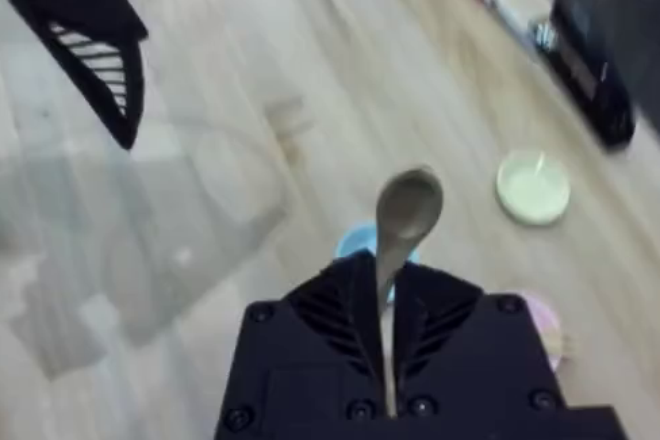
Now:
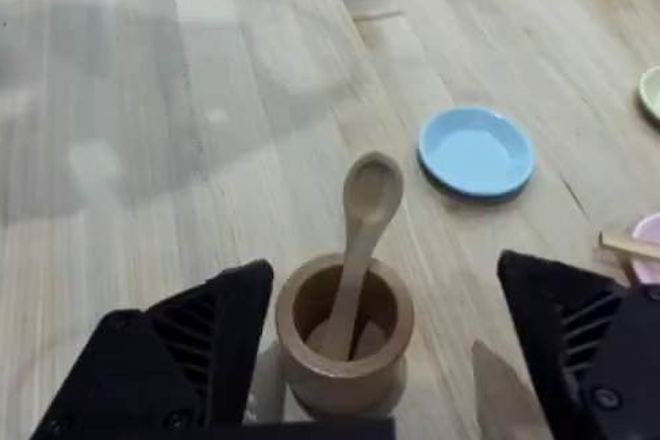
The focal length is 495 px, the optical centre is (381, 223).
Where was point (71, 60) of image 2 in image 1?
[57, 219]
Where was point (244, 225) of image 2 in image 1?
[219, 349]
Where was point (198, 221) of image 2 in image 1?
[187, 351]
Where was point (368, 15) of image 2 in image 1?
[287, 129]
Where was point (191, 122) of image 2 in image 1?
[165, 265]
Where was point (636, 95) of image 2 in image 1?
[494, 184]
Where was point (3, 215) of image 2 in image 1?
[47, 372]
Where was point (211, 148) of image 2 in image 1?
[185, 287]
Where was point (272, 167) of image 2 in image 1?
[232, 296]
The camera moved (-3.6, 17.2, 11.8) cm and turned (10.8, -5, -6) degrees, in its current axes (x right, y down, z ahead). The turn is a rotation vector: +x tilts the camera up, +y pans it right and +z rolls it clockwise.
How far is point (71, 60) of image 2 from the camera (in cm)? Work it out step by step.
In image 1: (57, 219)
Lens distortion: small
Without the rotation = (57, 219) rotated by (-10.8, 5, 6) degrees = (110, 280)
Parallax in y = 280 - 60 = 220 px
Pixels from centre = 280 - 223 = 57 px
Depth = (focal length * move down - pixels from centre * move ahead) / parallax = (495 * 17.2 - 57 * 11.8) / 220 = (8514 - 672.6) / 220 = 7841.4 / 220 = 35.6 cm
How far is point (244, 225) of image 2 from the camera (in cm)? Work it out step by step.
In image 1: (219, 349)
Lens distortion: small
Without the rotation = (219, 349) rotated by (-10.8, 5, 6) degrees = (239, 433)
Parallax in y = 433 - 225 = 208 px
Pixels from centre = 433 - 223 = 210 px
Depth = (focal length * move down - pixels from centre * move ahead) / parallax = (495 * 17.2 - 210 * 11.8) / 208 = (8514 - 2478) / 208 = 6036 / 208 = 29.0 cm
